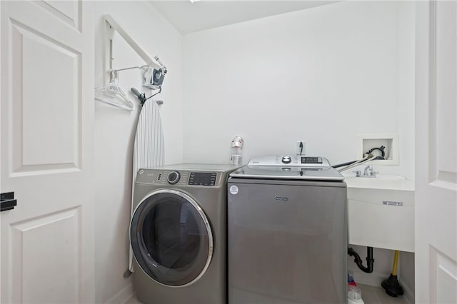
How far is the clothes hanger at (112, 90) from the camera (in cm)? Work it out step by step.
Endpoints: (114, 70), (133, 110)
Physical size ≈ 29.8 cm
Size in pixels = sqrt((133 - 114)^2 + (110 - 70)^2) = 44 px
Focal length ≈ 210 px
Depth = focal length * physical size / size in pixels = 210 * 29.8 / 44 = 142.2 cm
